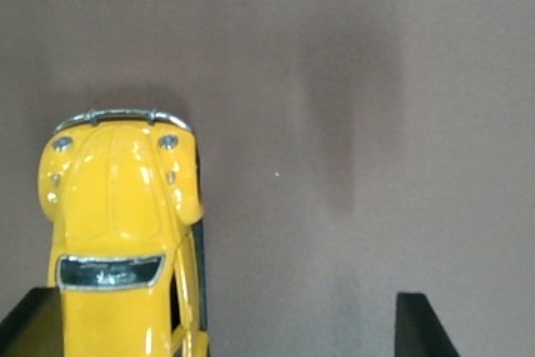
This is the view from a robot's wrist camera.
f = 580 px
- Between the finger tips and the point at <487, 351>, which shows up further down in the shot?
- the point at <487, 351>
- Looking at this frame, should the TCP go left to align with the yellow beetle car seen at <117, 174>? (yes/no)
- yes
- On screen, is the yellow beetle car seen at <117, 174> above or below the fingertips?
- above
